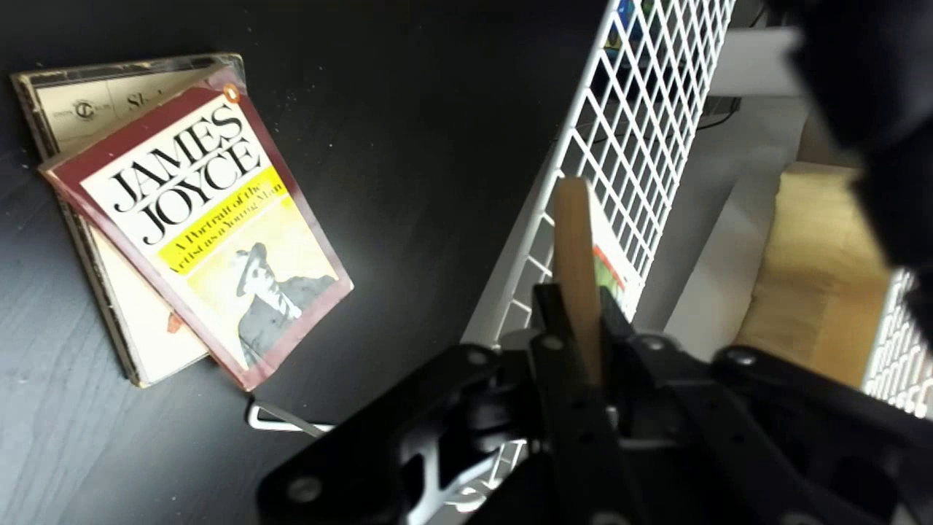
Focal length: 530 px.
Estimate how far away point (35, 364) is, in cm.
28.1
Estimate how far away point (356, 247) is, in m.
0.456
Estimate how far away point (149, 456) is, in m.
0.344
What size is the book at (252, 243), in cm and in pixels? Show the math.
Physical span ≈ 17.9 cm
Edge pixels: (132, 116), (321, 317)
Span in the image = sqrt((321 - 132)^2 + (317 - 116)^2) = 276 px
